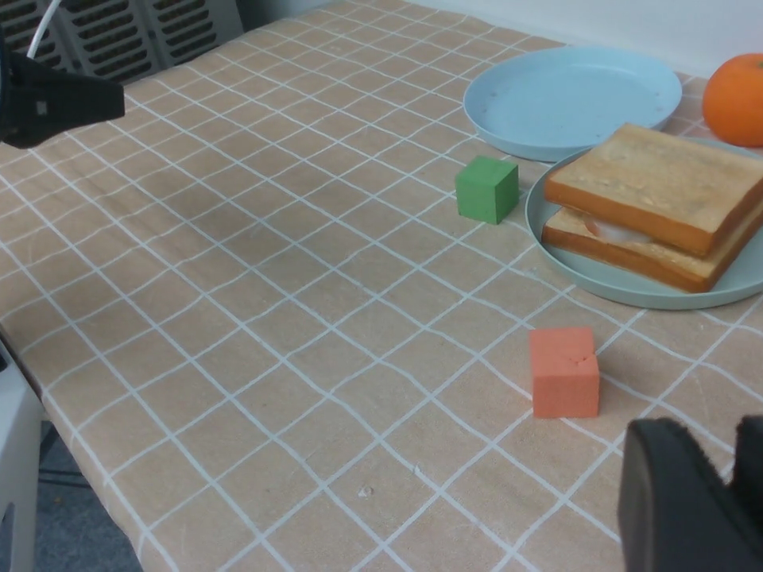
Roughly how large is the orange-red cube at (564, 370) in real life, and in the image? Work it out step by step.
Actual span ≈ 4.8 cm
Endpoints: (562, 328), (567, 417)
Span in pixels = √((567 - 562)² + (417 - 328)²) = 89 px
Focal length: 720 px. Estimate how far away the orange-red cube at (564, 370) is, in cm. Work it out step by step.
Distance from the camera = focal length · actual span / span in pixels = 720 · 4.8 / 89 = 38.8 cm
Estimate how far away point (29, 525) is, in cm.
47.2
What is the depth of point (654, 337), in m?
0.434
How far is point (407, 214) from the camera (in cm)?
56.3
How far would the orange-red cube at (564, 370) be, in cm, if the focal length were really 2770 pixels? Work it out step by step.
Distance from the camera = focal length · actual span / span in pixels = 2770 · 4.8 / 89 = 149.4 cm
